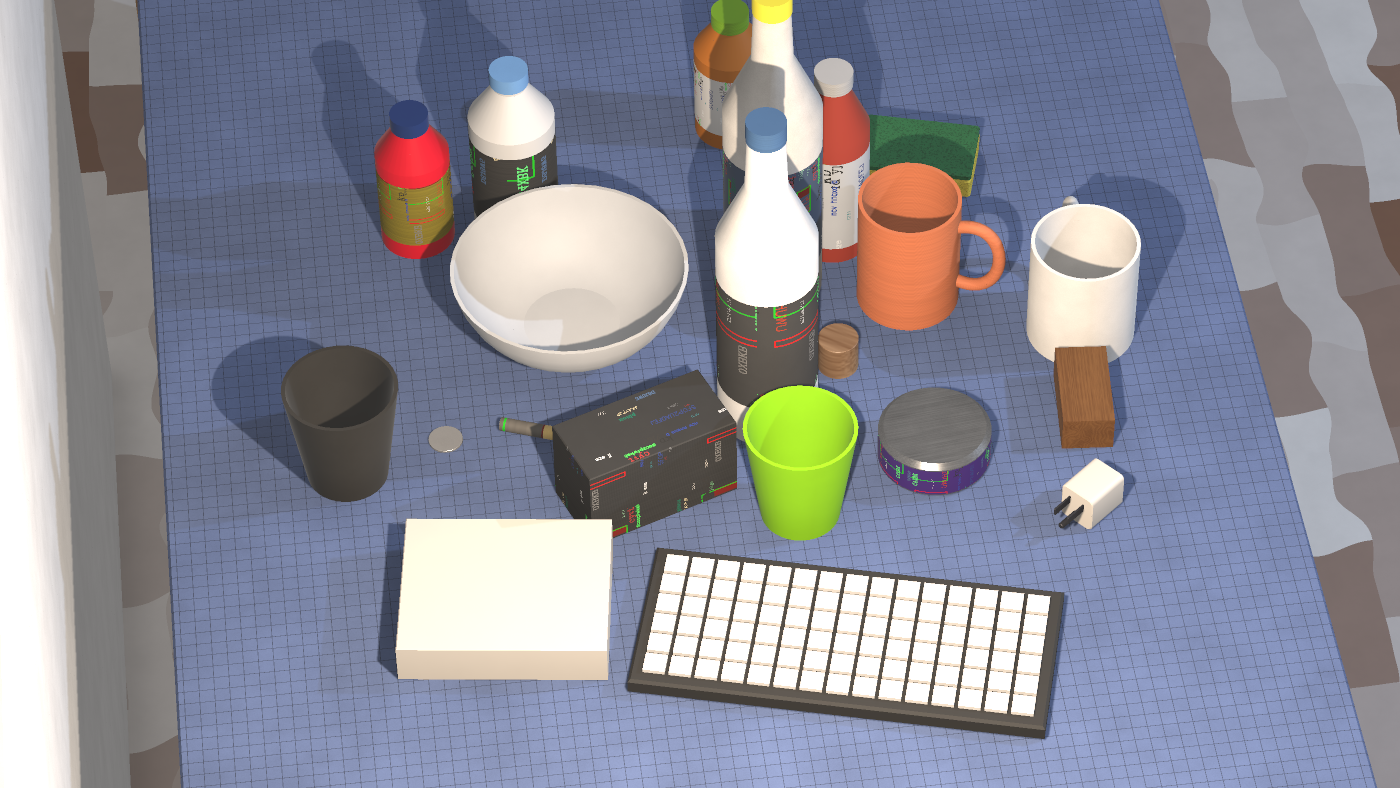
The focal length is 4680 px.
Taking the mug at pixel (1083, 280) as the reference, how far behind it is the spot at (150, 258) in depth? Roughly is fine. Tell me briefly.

Roughly 1.0m farther from the camera.

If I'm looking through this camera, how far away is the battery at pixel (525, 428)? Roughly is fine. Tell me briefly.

3.5m.

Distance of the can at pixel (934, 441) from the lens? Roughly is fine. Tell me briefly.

Maybe 3.5m.

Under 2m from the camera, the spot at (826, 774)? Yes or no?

No.

